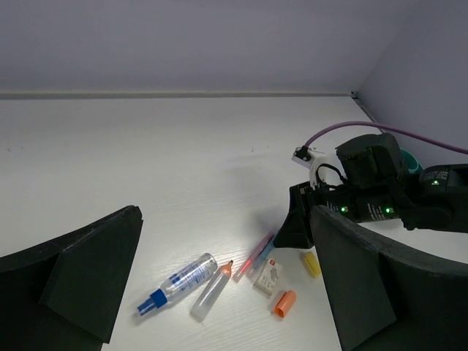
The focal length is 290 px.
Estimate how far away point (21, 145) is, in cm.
50.2
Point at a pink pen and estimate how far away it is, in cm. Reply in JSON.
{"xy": [264, 243], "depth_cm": 50.8}
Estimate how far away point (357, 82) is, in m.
0.955
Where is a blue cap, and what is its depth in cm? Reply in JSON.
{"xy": [156, 300], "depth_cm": 38.5}
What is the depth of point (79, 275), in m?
0.094
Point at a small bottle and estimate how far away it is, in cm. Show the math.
Pixel: (191, 277)
Edges: (139, 314), (214, 259)
Size in pixels = sqrt((214 - 139)^2 + (314 - 259)^2) = 93 px
Actual size ≈ 12.8 cm
Distance = focal length * actual size / size in pixels = 290 * 12.8 / 93 = 39.9 cm
